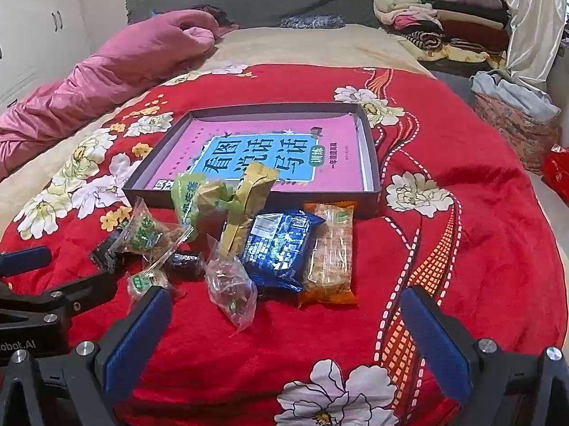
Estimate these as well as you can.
The camera is separated from the red flowered blanket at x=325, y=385 by seventeen centimetres.
From the image, the width of the blue packet at x=280, y=241 is estimated at five centimetres.
Between the blue packet at x=280, y=241 and the box, the object deeper in the scene is the box.
